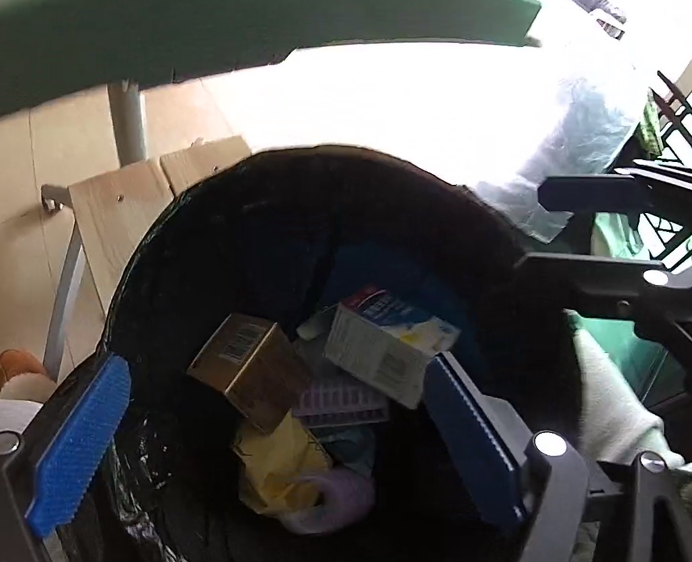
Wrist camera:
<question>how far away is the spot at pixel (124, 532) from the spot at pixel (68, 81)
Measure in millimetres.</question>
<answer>about 140 millimetres</answer>
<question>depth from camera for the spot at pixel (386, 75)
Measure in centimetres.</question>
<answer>about 147.6 centimetres</answer>
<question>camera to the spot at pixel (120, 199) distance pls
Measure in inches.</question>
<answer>about 17.0 inches</answer>
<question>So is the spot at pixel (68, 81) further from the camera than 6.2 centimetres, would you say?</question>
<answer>yes</answer>
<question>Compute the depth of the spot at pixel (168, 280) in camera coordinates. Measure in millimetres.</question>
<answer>about 182 millimetres</answer>
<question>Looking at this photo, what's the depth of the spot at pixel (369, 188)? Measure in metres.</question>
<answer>about 0.230 metres</answer>
